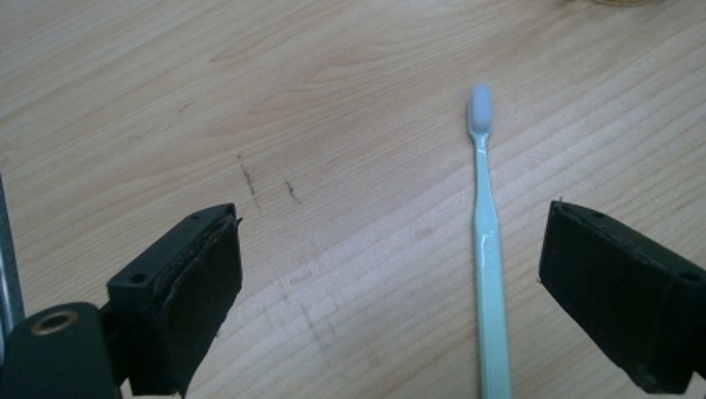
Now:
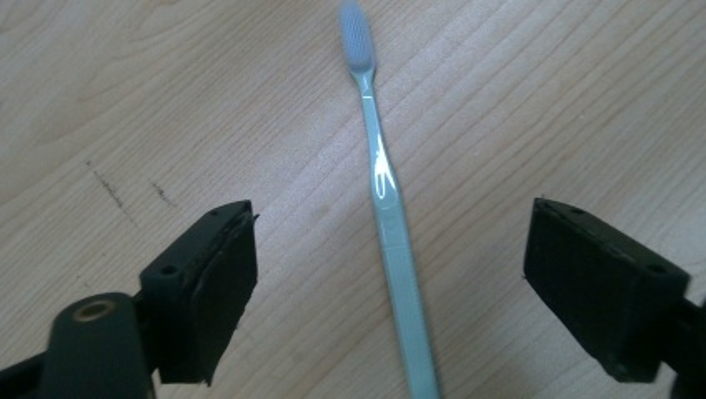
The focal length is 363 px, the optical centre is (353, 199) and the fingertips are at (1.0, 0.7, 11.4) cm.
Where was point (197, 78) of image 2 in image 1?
[347, 115]
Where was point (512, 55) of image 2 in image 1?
[598, 146]
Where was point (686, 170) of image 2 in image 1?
out of view
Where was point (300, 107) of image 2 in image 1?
[424, 150]
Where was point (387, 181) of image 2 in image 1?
[490, 216]
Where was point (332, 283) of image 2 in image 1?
[423, 296]
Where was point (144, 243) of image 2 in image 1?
[262, 227]
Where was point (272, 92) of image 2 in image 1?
[404, 135]
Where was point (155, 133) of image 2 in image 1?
[302, 146]
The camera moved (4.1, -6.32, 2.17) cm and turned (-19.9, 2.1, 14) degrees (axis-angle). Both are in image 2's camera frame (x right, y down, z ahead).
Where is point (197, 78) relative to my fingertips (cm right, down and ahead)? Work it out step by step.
Match in image 1: (347, 115)
Lens distortion: small
Without the rotation = (347, 115) rotated by (19.9, -2.1, -14) degrees = (291, -28)
Parallax in y = -28 - 78 = -106 px
Pixels from centre = -28 - 199 = -227 px
Depth = (focal length × move down - pixels from centre × move ahead) / parallax = (363 × (-6.32) - (-227) × 2.17) / (-106) = (-2294.16 - (-492.59)) / (-106) = -1801.57 / (-106) = 17.0 cm
Right of the camera = (x - centre x) × depth / focal length = (197 - 353) × 17.0 / 363 = -7.3 cm
Down from the camera = (y - centre y) × depth / focal length = (78 - 199) × 17.0 / 363 = -5.7 cm
Offset = (right, down, depth) - fingertips = (-7.3, -5.7, 17.0) - (1.0, 0.7, 11.4) = (-8.3, -6.4, 5.6) cm
Between the fingers? no
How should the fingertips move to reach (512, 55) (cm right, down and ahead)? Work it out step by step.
Match in image 1: (598, 146)
Lens distortion: small
Without the rotation = (598, 146) rotated by (19.9, -2.1, -14) degrees = (576, -59)
Parallax in y = -59 - 55 = -114 px
Pixels from centre = -59 - 199 = -258 px
Depth = (focal length × move down - pixels from centre × move ahead) / parallax = (363 × (-6.32) - (-258) × 2.17) / (-114) = (-2294.16 - (-559.86)) / (-114) = -1734.3 / (-114) = 15.2 cm
Right of the camera = (x - centre x) × depth / focal length = (512 - 353) × 15.2 / 363 = 6.7 cm
Down from the camera = (y - centre y) × depth / focal length = (55 - 199) × 15.2 / 363 = -6.0 cm
Offset = (right, down, depth) - fingertips = (6.7, -6.0, 15.2) - (1.0, 0.7, 11.4) = (5.7, -6.7, 3.8) cm
Between the fingers? no
